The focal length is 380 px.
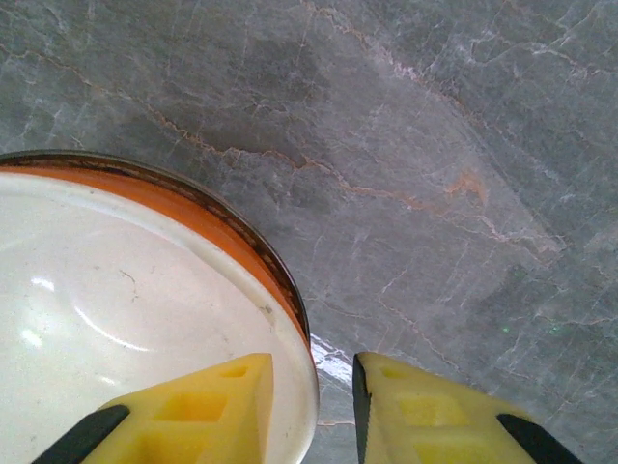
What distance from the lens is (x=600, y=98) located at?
0.147 meters

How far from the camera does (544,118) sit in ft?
0.487

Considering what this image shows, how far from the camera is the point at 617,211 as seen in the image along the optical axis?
167 mm

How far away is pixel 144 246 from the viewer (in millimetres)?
114

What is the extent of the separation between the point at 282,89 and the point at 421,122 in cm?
5.4

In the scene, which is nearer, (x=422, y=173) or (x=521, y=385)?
(x=422, y=173)

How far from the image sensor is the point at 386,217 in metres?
0.159

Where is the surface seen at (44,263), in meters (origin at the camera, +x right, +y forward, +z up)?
(-0.077, 0.112, -0.009)

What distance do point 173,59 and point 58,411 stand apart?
12.4 centimetres

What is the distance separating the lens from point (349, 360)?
0.186 meters

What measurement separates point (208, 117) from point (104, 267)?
63 mm

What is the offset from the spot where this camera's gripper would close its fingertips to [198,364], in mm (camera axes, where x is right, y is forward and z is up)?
(-39, 40, -12)

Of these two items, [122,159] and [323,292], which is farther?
[323,292]

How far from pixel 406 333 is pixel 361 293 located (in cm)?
3.3

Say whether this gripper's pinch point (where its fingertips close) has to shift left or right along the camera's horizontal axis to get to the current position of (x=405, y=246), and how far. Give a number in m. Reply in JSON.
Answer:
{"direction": "right", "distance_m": 0.043}

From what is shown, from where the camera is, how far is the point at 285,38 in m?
0.131

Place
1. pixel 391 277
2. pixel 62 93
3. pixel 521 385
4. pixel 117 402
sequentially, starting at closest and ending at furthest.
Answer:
pixel 117 402
pixel 62 93
pixel 391 277
pixel 521 385

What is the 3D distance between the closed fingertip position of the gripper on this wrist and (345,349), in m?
0.094

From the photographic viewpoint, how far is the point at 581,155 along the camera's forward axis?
0.156 meters

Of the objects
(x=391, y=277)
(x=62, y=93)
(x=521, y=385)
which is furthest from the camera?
(x=521, y=385)

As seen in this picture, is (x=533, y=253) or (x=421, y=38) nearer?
(x=421, y=38)

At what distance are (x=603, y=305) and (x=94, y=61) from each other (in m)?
0.246

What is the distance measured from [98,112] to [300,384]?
0.117m

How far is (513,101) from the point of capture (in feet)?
0.477

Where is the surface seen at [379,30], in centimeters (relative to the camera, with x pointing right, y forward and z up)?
(2.6, 13.2, 7.1)

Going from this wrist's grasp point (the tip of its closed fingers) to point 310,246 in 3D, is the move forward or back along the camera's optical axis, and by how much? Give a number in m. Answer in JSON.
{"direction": "forward", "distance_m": 0.068}

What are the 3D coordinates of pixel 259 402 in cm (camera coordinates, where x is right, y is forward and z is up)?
(-1.0, 8.4, -3.8)
